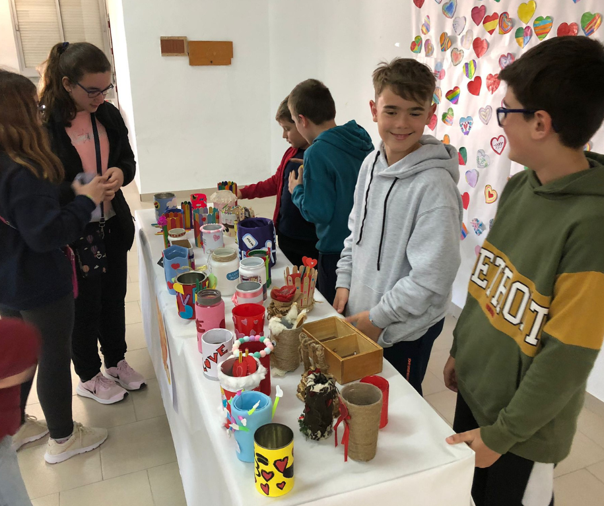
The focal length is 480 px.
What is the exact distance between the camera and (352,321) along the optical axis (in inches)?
56.8

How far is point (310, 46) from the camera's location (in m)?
4.67

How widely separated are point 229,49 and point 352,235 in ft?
14.8

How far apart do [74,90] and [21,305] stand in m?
0.81

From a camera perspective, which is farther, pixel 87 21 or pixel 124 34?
pixel 87 21

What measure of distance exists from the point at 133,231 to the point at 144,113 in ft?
12.0

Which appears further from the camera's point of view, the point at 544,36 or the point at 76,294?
the point at 544,36

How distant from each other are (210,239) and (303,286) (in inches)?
20.4

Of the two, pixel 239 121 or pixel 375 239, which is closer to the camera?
pixel 375 239

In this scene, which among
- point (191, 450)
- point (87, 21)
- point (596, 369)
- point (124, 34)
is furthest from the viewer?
point (87, 21)

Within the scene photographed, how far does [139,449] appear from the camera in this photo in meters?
1.96

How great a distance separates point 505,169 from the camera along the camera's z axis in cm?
256

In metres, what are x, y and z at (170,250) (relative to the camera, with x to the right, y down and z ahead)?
(-0.46, -0.01, 1.67)

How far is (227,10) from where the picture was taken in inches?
208

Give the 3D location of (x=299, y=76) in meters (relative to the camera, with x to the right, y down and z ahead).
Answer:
(-0.03, -1.85, 4.99)

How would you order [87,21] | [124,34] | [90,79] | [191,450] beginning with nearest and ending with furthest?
[191,450] → [90,79] → [124,34] → [87,21]

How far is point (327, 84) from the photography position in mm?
4388

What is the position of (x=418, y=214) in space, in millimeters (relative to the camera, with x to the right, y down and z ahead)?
(318, -105, 1306)

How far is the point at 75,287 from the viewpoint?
5.86 feet

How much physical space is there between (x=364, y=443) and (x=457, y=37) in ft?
8.49

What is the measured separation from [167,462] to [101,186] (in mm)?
1102

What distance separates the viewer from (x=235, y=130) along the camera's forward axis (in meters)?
5.74

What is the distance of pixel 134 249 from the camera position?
4205mm
